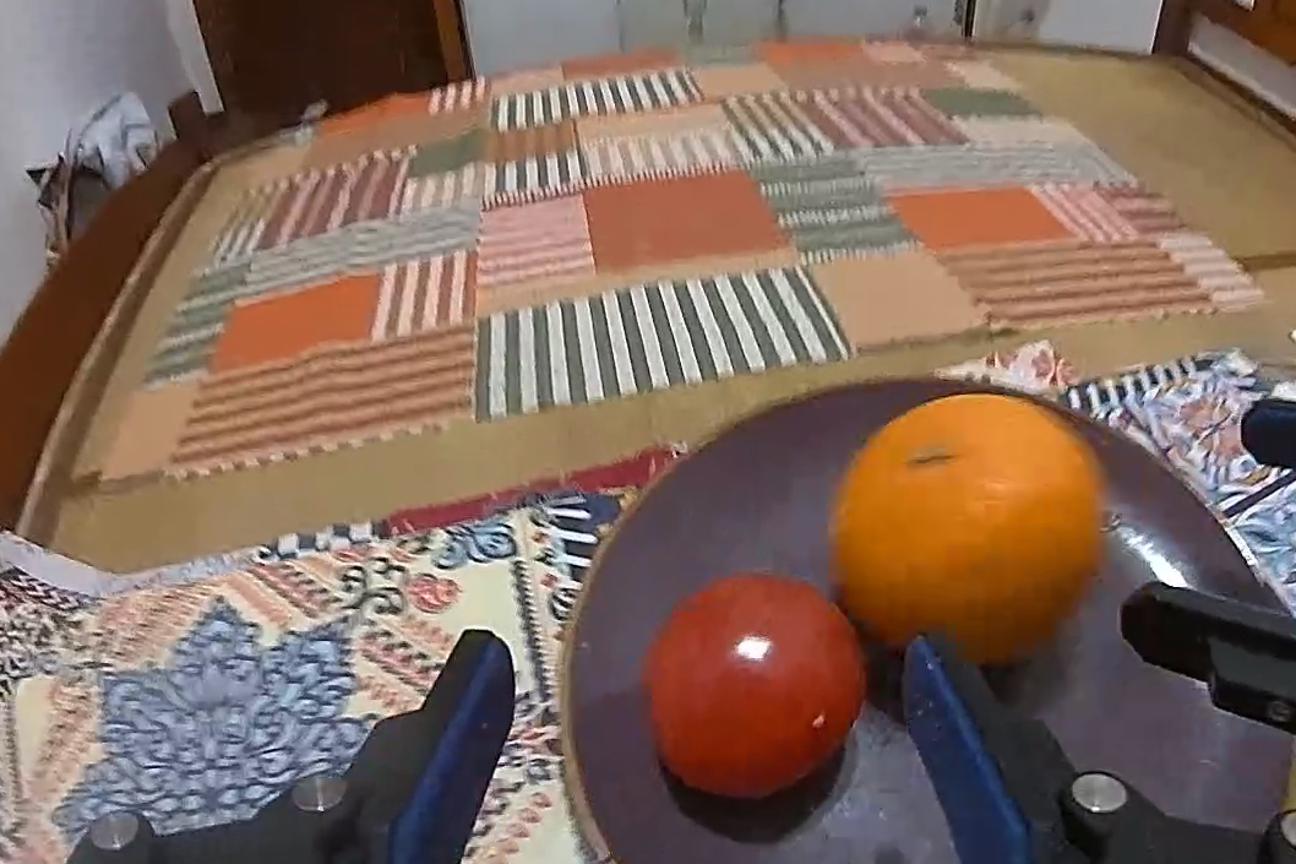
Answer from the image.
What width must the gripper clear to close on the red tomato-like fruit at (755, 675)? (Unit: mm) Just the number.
45
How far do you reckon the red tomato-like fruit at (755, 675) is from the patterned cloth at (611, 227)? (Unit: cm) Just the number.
63.9
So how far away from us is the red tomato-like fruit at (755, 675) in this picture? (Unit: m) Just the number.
0.145
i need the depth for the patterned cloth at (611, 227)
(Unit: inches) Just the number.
28.2
